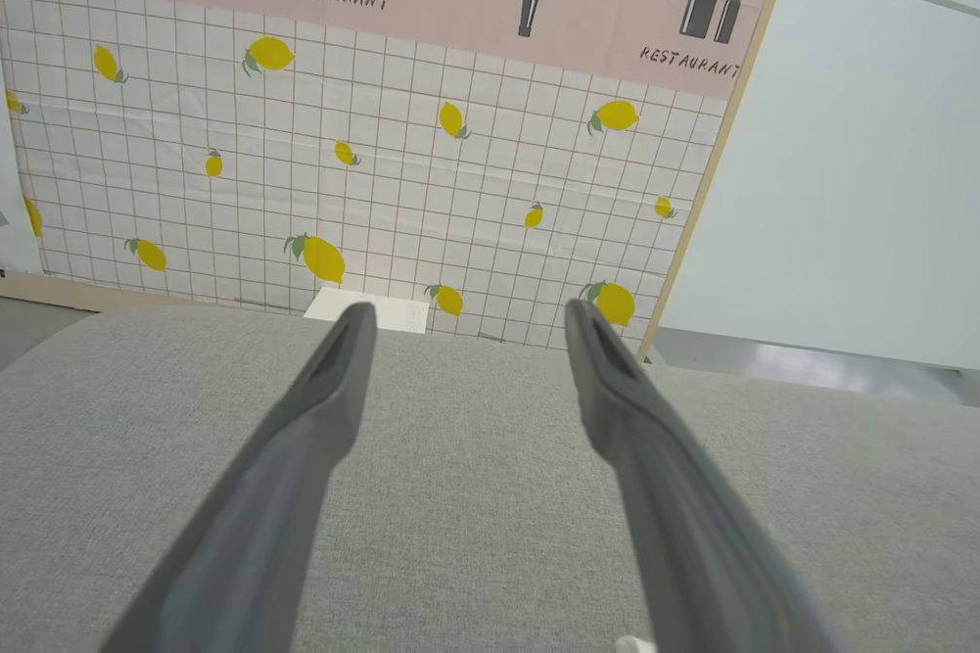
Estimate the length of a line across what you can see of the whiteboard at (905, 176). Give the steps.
Real span ≈ 74.9 cm
Opposite edges: (852, 351), (956, 11)
Span in the image = √((956 − 852)² + (351 − 11)²) = 356 px
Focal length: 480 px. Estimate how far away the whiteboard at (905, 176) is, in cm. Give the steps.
Depth = focal length × real span / span in the image = 480 × 74.9 / 356 = 101.0 cm
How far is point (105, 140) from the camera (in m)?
0.817
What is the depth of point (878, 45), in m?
0.884
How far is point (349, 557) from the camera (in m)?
0.232
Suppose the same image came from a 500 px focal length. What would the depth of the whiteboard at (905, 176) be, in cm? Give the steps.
Depth = focal length × real span / span in the image = 500 × 74.9 / 356 = 105.2 cm
